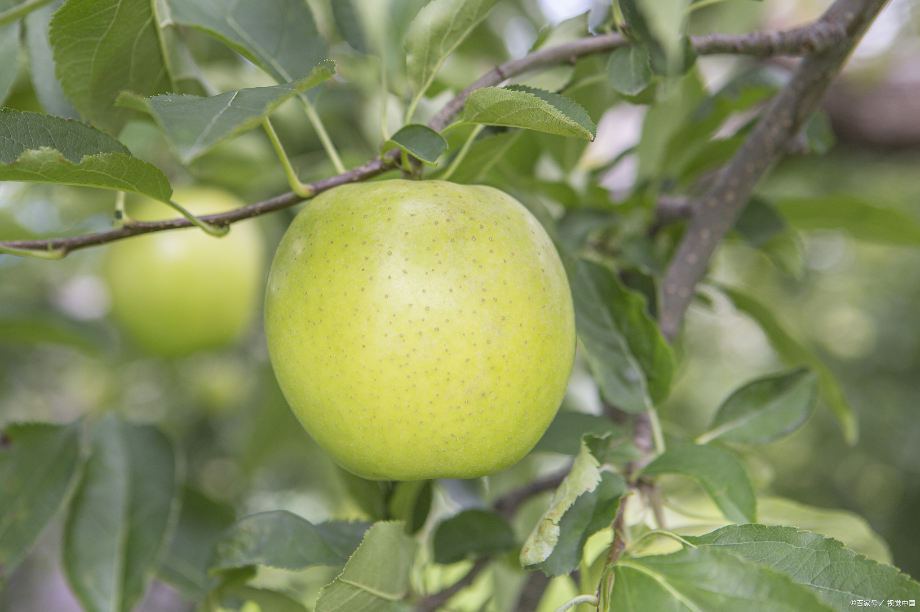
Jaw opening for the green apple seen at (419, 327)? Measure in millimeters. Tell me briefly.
The width of the green apple seen at (419, 327) is 79 mm.
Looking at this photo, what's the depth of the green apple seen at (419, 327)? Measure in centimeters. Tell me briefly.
The green apple seen at (419, 327) is at a depth of 20.9 cm.
